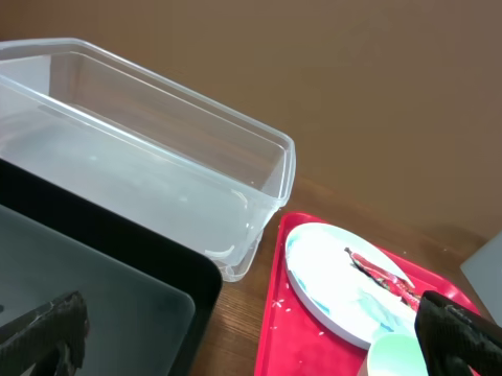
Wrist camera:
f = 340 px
How far from the camera would you say the red tray at pixel x=301, y=350 is?
Answer: 30.3 cm
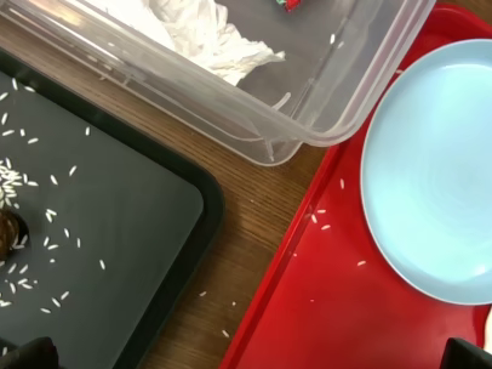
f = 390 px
How far from the camera would you say the black tray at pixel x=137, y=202 is?
Answer: 25.6 cm
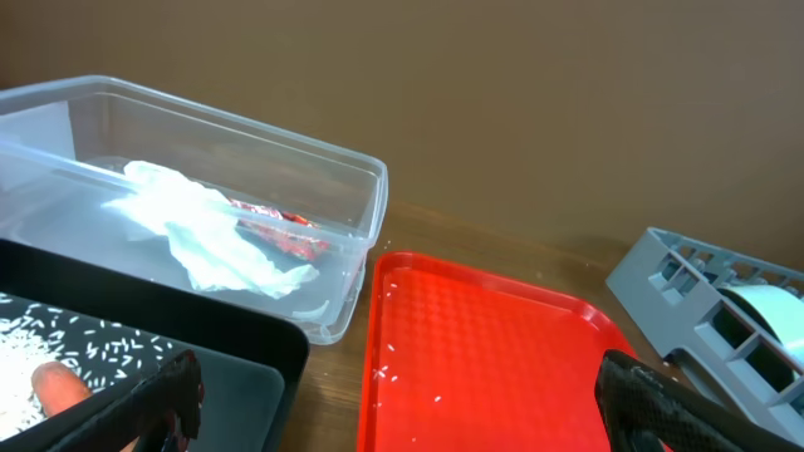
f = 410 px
How far from the camera would you say the black tray at pixel x=249, y=345 is?
Answer: 29.8 cm
